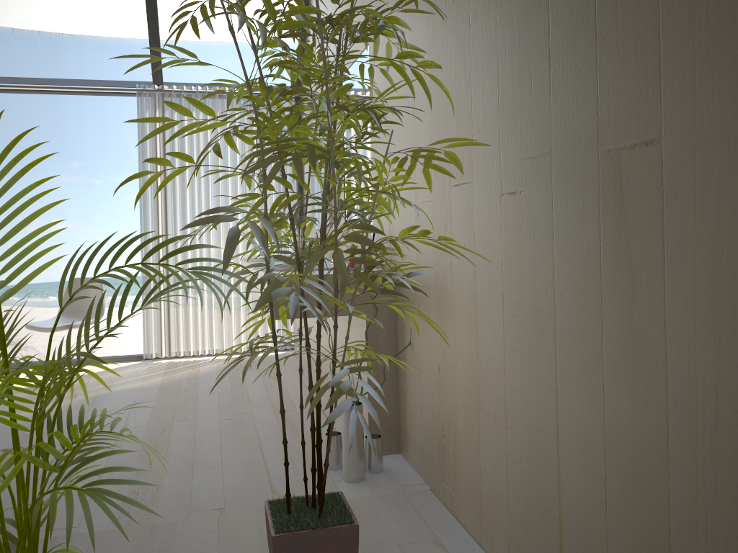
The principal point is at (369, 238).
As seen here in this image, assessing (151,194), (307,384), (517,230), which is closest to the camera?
(517,230)

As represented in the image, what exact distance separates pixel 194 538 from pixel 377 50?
1569 millimetres

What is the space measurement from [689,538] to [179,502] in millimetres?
1753

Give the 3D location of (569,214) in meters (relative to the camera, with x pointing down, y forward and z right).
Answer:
(-0.05, 1.39, 0.44)

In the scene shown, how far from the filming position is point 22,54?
45.2 ft

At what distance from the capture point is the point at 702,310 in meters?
1.02

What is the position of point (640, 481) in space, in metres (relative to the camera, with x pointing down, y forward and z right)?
(0.45, 1.18, 0.50)

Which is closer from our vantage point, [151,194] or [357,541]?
[357,541]

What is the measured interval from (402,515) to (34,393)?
1.32 meters

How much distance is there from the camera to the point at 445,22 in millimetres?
2077

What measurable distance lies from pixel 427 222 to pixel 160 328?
3185 mm

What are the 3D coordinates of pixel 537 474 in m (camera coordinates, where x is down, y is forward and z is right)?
(0.58, 1.56, 0.41)

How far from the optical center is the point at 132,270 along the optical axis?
14589mm

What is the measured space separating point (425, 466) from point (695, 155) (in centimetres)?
170

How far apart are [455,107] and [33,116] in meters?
14.2

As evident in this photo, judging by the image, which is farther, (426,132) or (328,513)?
(426,132)

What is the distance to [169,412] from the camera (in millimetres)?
3427

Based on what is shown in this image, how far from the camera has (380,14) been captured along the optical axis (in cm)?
132

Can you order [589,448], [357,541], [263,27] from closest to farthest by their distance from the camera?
[263,27] < [589,448] < [357,541]

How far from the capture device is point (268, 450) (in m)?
2.79

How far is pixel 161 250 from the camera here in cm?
486

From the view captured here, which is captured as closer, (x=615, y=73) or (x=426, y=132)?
(x=615, y=73)

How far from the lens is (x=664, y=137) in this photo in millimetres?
1096
